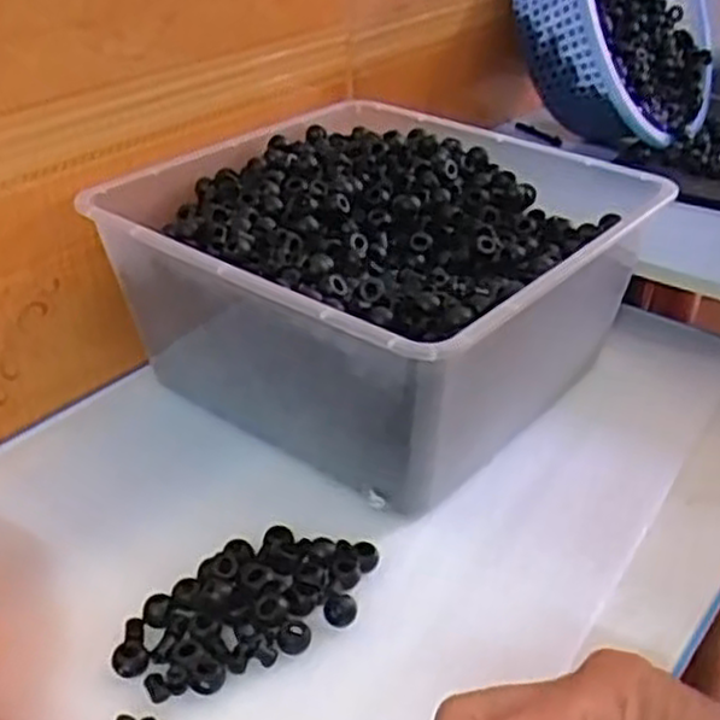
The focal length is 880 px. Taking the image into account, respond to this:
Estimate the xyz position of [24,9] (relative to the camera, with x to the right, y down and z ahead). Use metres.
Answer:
(-0.197, -0.206, 0.540)

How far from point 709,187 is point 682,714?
677 millimetres

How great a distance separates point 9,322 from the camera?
594 mm

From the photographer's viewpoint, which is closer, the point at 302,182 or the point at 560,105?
the point at 302,182

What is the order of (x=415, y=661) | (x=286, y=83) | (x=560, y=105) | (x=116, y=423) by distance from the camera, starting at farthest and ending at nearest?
(x=560, y=105)
(x=286, y=83)
(x=116, y=423)
(x=415, y=661)

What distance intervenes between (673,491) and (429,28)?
20.45 inches

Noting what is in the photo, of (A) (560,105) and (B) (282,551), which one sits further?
(A) (560,105)

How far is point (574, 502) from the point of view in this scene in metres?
0.552

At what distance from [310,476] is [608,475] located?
19.7 centimetres

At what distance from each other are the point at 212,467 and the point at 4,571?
14.2 centimetres

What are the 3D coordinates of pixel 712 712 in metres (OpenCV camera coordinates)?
(0.108, 0.108, 0.263)

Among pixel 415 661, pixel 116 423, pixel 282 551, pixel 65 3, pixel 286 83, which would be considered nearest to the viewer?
pixel 415 661

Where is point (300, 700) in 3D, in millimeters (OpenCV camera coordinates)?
(-29, 167, 426)

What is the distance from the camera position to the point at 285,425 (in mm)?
567

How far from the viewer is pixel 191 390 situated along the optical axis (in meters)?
0.627

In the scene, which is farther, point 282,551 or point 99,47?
point 99,47

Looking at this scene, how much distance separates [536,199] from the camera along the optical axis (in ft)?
2.244

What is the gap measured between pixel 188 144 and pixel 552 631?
0.437m

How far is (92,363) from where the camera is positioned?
2.201ft

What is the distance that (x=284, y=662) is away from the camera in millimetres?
441

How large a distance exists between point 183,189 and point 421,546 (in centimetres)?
31.6

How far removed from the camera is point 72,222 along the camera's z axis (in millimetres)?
612

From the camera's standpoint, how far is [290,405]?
1.805 feet
